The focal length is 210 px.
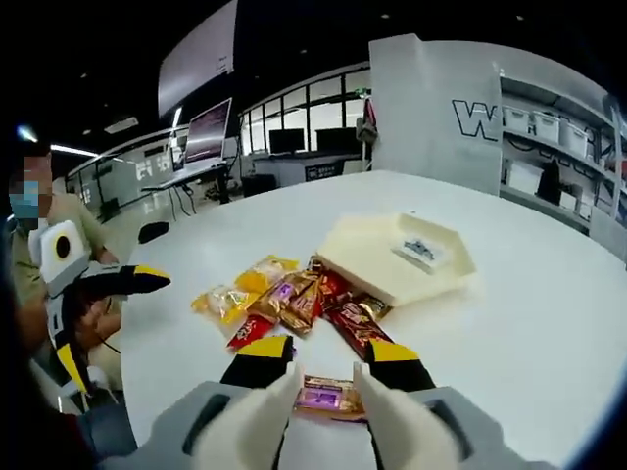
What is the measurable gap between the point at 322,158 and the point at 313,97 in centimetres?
246.9

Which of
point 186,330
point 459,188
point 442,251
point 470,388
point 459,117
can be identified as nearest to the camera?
point 470,388

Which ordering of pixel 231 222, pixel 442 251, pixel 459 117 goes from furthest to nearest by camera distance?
pixel 459 117
pixel 231 222
pixel 442 251

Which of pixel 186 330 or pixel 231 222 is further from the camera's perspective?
pixel 231 222

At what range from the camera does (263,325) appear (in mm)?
178

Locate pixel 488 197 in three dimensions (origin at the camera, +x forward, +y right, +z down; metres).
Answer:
(0.677, 0.703, -0.212)

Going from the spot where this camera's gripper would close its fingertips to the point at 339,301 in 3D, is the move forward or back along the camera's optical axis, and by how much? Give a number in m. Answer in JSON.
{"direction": "forward", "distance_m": 0.076}

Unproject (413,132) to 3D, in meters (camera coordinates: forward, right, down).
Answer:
(2.132, 1.093, -1.414)

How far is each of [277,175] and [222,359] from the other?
257.3 cm

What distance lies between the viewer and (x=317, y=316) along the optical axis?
0.20 meters

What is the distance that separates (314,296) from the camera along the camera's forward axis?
210 millimetres

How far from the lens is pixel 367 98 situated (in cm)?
216.6

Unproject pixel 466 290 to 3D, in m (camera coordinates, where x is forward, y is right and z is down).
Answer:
(0.217, 0.180, 0.056)

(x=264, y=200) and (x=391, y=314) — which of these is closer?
(x=391, y=314)

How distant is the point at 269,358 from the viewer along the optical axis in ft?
0.25

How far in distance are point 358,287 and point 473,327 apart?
138 mm

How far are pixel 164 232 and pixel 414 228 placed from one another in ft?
1.93

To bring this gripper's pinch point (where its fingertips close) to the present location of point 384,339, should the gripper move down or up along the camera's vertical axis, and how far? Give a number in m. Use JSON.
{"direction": "down", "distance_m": 0.023}

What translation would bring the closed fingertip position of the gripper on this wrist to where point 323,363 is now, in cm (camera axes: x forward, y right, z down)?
(2.5, -1.3, 4.3)

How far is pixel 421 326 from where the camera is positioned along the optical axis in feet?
0.59

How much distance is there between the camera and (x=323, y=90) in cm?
329.1

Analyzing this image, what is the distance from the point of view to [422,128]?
80.66 inches

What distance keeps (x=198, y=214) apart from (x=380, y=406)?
643mm

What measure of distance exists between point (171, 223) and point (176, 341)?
0.48 metres

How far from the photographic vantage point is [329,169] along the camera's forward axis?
232.8 cm

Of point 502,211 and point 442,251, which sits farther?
point 502,211

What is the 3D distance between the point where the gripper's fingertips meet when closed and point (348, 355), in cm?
5.0
